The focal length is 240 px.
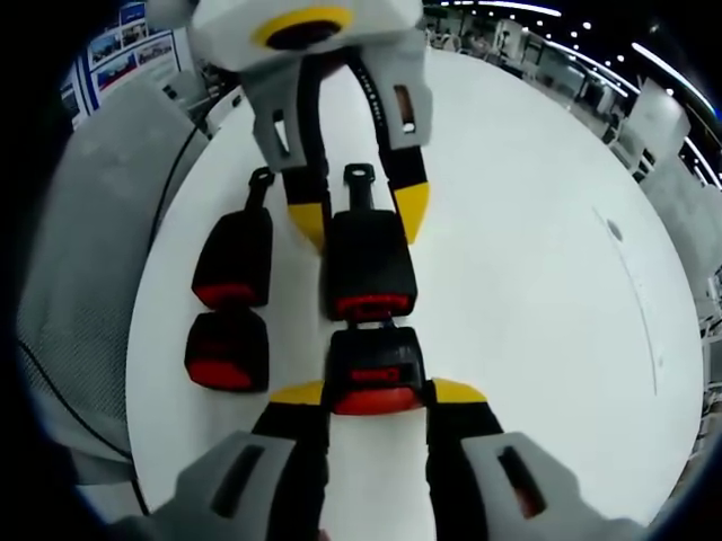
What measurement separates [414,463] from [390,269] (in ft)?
0.389

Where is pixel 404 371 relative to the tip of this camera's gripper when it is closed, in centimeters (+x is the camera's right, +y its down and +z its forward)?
(1.3, -1.5, -1.6)

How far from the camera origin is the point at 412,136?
0.111 meters

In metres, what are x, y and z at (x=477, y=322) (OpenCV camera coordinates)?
(0.075, 0.032, 0.150)

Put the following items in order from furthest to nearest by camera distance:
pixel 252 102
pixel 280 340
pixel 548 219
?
1. pixel 548 219
2. pixel 280 340
3. pixel 252 102

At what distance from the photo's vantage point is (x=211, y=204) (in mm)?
198

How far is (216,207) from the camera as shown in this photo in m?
0.196

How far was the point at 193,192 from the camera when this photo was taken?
0.688ft

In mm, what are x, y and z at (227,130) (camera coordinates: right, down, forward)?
(-229, -236, 282)

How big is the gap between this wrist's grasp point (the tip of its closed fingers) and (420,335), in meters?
0.043

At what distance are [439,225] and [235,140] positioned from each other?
30.1 centimetres

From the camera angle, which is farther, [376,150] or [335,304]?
[376,150]

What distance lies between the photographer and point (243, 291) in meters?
0.130

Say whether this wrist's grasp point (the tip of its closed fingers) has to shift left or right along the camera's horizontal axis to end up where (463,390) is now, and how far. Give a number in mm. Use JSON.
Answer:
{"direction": "right", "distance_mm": 38}

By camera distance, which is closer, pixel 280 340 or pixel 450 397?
pixel 450 397

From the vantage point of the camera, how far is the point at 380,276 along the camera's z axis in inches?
5.21

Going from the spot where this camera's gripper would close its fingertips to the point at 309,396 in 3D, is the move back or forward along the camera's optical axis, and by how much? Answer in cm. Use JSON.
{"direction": "back", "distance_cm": 3.8}

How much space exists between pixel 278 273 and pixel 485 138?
0.331m

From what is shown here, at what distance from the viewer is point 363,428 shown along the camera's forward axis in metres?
0.118

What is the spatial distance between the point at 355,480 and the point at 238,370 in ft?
0.306

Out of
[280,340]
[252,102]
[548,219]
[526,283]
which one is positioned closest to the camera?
[252,102]

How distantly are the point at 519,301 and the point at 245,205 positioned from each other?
9.61 inches

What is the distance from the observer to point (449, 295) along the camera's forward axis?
0.523 ft

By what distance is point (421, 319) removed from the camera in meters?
0.151

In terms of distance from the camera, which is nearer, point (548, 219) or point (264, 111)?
point (264, 111)

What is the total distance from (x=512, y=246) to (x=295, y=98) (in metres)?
0.198

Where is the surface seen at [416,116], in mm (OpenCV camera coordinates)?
(25, -84, 104)
